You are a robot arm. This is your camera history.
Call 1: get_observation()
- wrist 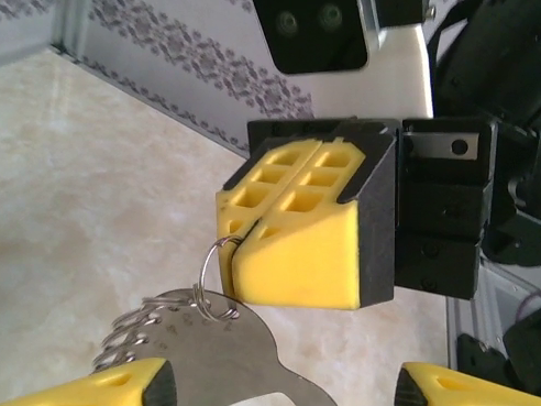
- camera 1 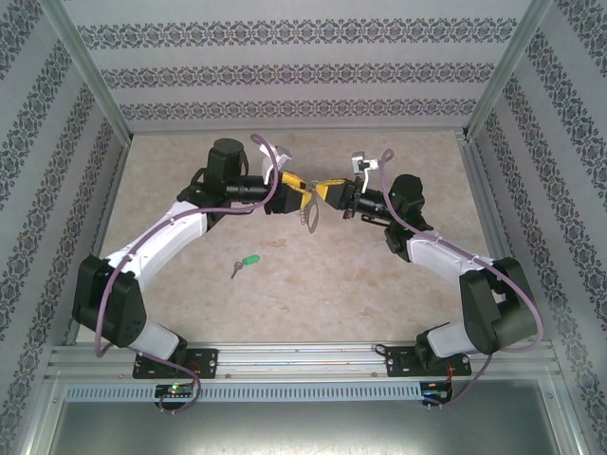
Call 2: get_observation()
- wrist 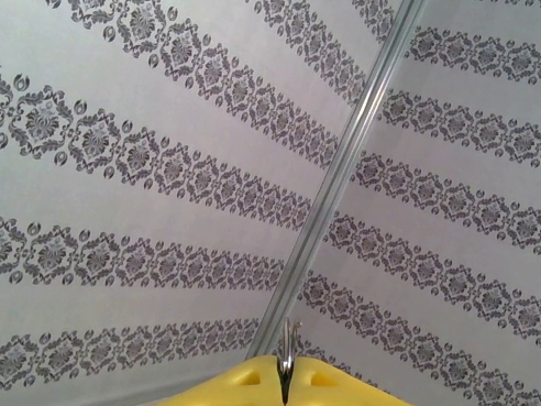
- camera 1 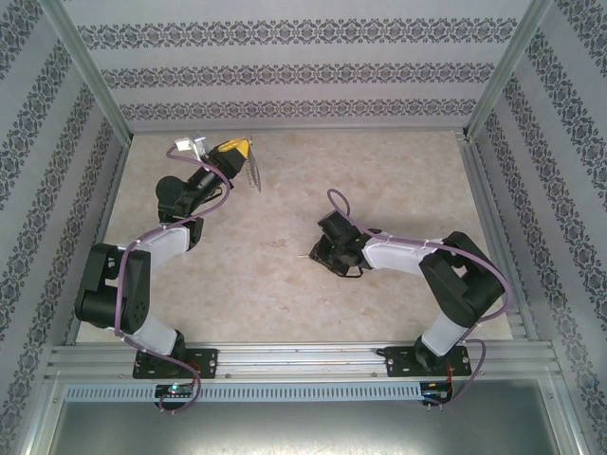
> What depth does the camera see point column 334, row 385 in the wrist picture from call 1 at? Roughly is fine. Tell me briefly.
About 429 millimetres.
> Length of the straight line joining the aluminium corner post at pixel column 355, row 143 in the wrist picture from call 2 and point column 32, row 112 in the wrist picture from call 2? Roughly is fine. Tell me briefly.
About 611 millimetres, straight-line.
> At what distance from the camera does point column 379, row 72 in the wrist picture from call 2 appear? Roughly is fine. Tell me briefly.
I'd estimate 876 millimetres.
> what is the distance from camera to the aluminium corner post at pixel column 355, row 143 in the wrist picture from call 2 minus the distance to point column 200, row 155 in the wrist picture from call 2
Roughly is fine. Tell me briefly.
It's 275 millimetres farther away.
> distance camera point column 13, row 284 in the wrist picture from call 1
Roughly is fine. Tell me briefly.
About 382 millimetres from the camera.
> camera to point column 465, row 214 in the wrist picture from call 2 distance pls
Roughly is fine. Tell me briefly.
Depth: 760 millimetres.
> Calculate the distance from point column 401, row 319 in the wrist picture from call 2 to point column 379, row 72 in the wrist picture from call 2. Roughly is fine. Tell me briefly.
Roughly 487 millimetres in a straight line.
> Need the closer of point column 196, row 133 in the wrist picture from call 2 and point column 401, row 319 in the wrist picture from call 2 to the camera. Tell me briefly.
Point column 196, row 133 in the wrist picture from call 2 is nearer the lens.
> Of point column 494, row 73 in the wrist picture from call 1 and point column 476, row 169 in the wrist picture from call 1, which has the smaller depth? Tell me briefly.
Point column 476, row 169 in the wrist picture from call 1 is closer.
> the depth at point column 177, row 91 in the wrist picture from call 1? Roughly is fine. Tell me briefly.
Roughly 754 millimetres.
